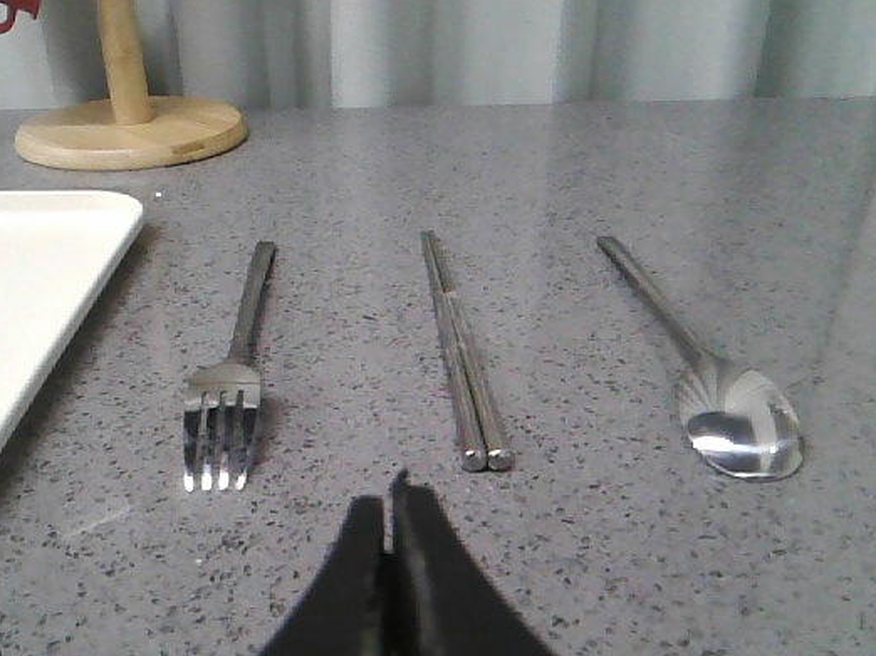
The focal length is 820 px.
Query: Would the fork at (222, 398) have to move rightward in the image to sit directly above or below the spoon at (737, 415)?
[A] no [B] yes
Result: [B] yes
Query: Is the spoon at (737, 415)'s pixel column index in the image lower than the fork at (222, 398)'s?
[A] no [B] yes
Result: [A] no
